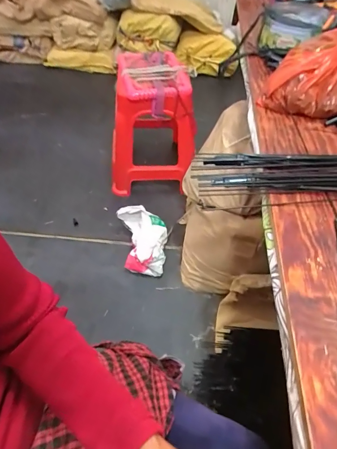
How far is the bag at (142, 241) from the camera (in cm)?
130.2
